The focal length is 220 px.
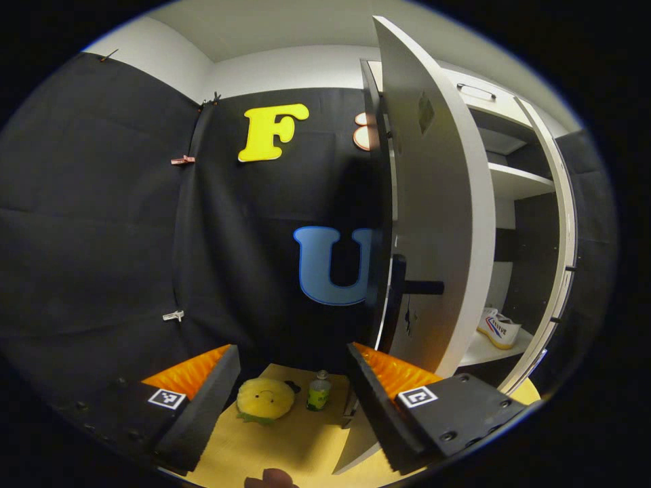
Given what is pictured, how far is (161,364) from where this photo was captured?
548mm

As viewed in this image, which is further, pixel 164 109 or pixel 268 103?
pixel 268 103

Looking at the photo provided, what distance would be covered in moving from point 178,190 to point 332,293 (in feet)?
2.62

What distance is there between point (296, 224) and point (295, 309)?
0.38 meters

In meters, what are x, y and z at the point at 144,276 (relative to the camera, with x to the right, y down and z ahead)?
(-0.632, 0.132, 0.565)

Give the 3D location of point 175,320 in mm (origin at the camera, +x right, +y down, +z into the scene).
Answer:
(-600, 367, 684)

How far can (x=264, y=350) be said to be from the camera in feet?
2.73

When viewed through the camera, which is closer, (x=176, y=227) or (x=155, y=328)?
(x=155, y=328)

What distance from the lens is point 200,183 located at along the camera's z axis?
778mm

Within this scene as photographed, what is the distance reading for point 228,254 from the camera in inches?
31.08

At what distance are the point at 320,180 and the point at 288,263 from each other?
1.246 feet

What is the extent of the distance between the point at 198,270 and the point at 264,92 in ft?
3.29

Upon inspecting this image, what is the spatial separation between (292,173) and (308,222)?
0.23 metres

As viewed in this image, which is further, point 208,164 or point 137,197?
point 208,164

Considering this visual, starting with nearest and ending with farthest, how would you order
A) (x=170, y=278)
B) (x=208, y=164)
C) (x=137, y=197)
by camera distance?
(x=137, y=197), (x=170, y=278), (x=208, y=164)

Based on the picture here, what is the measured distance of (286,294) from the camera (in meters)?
0.82

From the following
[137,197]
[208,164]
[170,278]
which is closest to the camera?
[137,197]

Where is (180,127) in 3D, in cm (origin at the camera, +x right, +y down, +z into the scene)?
(-62.6, -61.2, 68.2)

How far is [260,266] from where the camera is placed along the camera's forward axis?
0.81 meters

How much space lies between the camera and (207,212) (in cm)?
78.0

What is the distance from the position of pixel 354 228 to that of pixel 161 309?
0.82m

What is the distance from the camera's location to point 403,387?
83 mm

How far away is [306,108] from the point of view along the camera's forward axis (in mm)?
774
